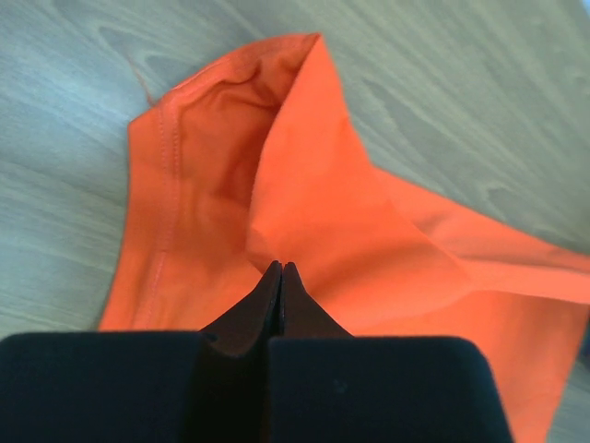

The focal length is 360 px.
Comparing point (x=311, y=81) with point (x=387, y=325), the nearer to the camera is point (x=311, y=81).
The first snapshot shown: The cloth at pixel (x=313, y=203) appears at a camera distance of 26.3 cm.
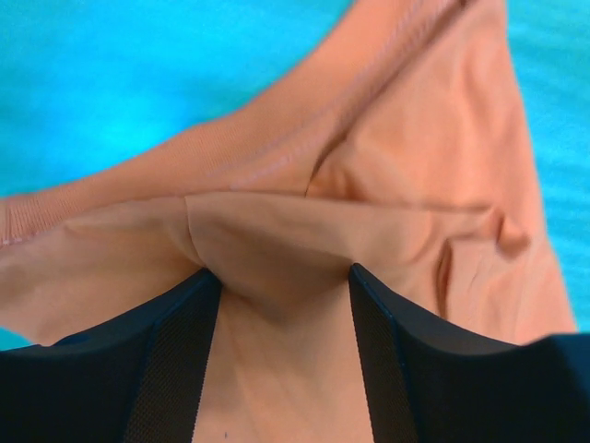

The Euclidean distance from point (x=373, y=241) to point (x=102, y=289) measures 10.8 cm.
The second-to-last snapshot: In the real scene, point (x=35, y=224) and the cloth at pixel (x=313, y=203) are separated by 17.4 cm, point to point.
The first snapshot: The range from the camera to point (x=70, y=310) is 22.3 cm.
